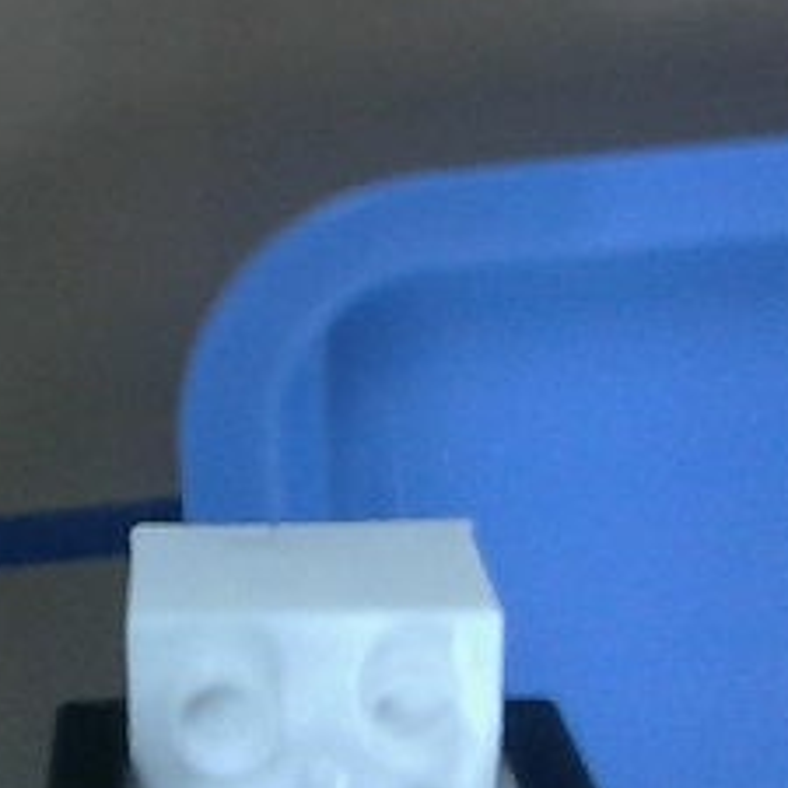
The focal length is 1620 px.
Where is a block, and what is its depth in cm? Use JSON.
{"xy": [313, 660], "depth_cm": 13.9}
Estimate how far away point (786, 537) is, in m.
0.26
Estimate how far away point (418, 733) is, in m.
0.14
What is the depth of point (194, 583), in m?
0.14
